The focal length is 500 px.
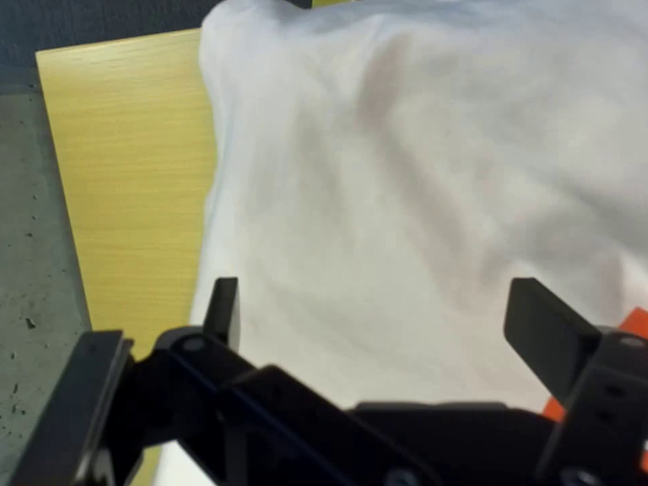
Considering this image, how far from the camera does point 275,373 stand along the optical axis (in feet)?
0.315

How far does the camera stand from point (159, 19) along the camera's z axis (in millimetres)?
1118

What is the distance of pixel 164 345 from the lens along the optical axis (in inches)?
4.44

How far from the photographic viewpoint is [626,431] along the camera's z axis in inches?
3.33

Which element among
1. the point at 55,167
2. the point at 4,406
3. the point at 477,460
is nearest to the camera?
the point at 477,460

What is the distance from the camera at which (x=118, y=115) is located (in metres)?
0.376

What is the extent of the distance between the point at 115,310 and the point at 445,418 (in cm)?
40.0

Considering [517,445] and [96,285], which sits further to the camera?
[96,285]

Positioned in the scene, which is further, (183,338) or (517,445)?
(183,338)

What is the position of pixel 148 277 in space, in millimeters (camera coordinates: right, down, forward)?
(-151, 29, 415)

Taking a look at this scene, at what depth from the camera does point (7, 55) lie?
1244mm

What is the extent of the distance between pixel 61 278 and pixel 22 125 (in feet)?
0.432

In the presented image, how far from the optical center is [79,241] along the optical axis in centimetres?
42.1

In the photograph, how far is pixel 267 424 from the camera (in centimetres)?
8.3

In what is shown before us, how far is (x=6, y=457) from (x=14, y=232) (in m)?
0.176

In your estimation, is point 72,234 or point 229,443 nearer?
point 229,443

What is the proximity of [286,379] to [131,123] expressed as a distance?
33.8 cm

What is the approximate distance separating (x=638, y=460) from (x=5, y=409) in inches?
16.66

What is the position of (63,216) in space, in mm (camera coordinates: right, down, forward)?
(-230, -24, 421)

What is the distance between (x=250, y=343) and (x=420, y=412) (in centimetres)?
12.9

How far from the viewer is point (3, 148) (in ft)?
1.177

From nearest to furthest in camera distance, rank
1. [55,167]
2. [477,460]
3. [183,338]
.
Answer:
[477,460]
[183,338]
[55,167]

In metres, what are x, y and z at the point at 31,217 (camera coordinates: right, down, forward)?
(-0.238, -0.021, 0.387)
